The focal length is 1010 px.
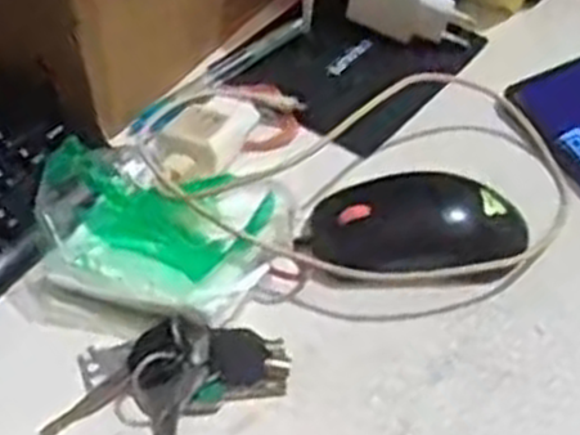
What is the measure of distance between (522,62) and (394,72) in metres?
0.14

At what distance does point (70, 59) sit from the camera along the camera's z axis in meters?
0.55

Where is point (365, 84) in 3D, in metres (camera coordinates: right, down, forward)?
(0.050, -0.087, 0.659)

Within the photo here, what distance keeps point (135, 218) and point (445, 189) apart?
0.16 m

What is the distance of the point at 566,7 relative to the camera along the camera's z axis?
720mm

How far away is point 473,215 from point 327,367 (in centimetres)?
11.1

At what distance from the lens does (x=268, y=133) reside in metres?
0.60

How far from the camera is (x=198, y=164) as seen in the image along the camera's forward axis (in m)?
0.56

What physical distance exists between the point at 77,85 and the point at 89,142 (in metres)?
0.04

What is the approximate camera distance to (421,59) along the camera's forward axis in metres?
0.65

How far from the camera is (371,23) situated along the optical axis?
2.129ft

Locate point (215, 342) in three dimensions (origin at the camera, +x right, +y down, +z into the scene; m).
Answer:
(-0.035, 0.060, 0.489)

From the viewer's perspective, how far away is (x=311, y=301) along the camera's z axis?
0.52 metres

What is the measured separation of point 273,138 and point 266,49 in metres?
0.07

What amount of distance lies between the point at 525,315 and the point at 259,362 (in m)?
0.14

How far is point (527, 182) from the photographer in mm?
567

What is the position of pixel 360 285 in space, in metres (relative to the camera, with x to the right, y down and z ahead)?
(0.037, 0.035, 0.524)

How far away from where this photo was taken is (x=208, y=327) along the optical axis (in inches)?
19.35
